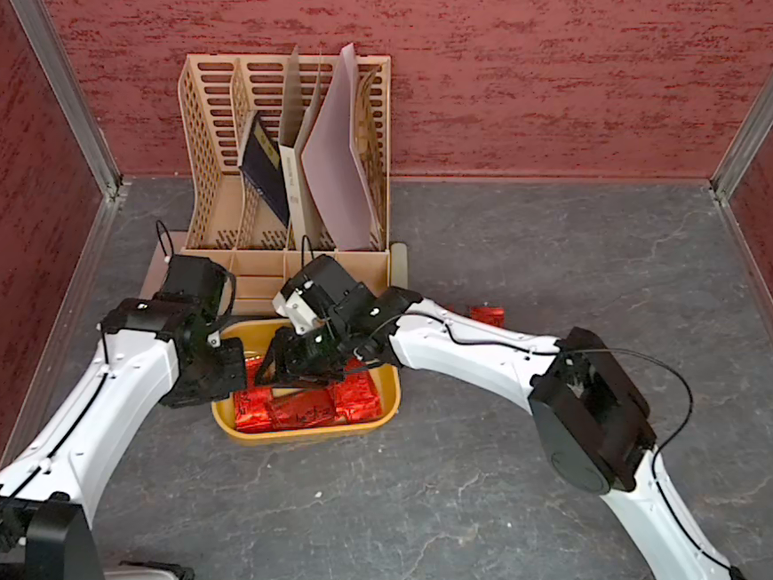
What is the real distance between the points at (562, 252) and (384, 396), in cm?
43.0
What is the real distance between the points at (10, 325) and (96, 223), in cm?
31.3
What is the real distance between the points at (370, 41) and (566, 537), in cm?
77.9
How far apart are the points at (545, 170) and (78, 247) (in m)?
0.899
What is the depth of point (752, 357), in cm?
100.2
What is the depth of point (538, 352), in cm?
59.2
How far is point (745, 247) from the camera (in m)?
1.202
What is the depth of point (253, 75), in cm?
106.5
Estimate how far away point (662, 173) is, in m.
1.267
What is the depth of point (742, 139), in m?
1.173
